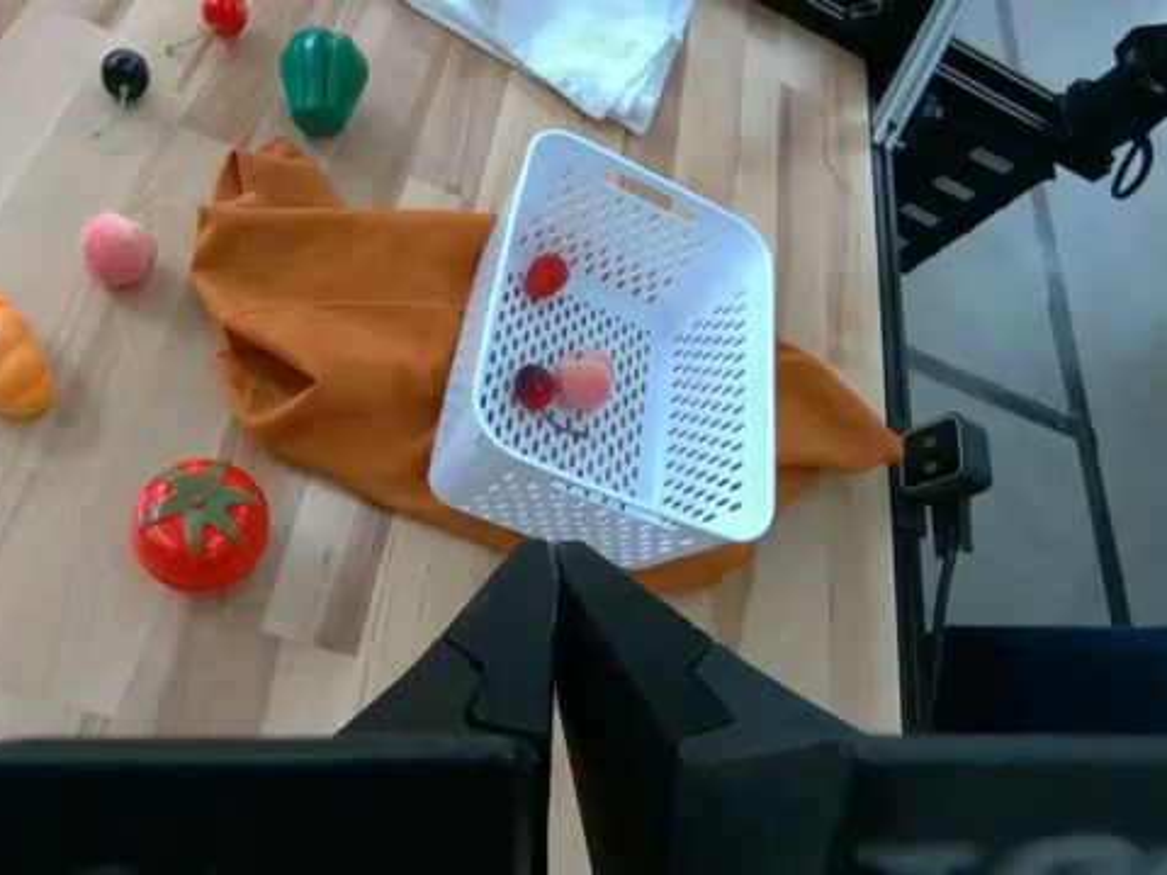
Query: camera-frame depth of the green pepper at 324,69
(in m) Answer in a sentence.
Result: The green pepper at 324,69 lies at roughly 0.432 m from the camera.
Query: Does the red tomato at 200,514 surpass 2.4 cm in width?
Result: yes
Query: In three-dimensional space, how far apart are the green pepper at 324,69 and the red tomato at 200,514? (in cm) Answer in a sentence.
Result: In the real scene, the green pepper at 324,69 and the red tomato at 200,514 are separated by 26.6 cm, point to point.
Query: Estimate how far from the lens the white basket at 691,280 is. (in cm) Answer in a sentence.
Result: Seen from the camera, the white basket at 691,280 lies at a depth of 46.3 cm.
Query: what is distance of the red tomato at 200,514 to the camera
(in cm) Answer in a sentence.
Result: Looking through the camera, the red tomato at 200,514 is about 30.8 cm away.
